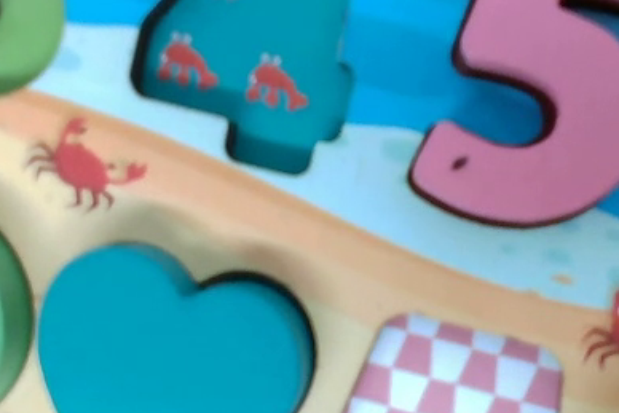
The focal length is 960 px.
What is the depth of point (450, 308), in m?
0.09
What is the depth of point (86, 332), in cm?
8.6
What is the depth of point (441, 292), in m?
0.09
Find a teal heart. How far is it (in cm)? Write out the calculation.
Pixel: (177, 375)
Opposite edges: (57, 407), (296, 301)
Apparent span = sqrt((296 - 57)**2 + (407 - 301)**2) = 261 px
Real span ~ 2.3 cm
Depth = focal length * real span / apparent span = 960 * 2.3 / 261 = 8.5 cm
